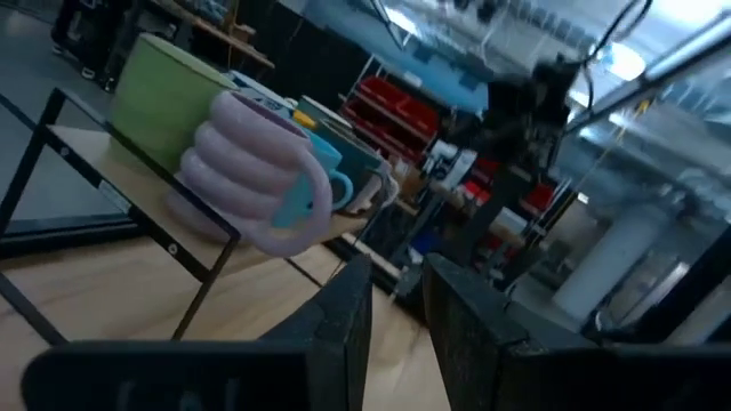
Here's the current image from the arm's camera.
Input: Please say distance from gripper finger tip until the blue mug.
[A] 60 centimetres
[B] 124 centimetres
[C] 14 centimetres
[D] 29 centimetres
Output: [D] 29 centimetres
